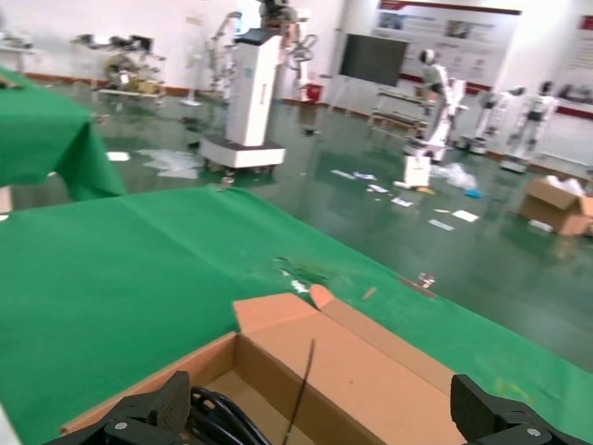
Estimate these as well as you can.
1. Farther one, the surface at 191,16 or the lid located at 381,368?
The surface at 191,16.
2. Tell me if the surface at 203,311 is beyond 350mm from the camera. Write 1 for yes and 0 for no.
1
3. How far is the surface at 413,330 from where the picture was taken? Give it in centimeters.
55.6cm.
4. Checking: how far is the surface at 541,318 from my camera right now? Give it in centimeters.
217.4cm.
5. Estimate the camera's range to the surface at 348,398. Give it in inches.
14.0in.
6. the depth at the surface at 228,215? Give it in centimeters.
78.5cm.
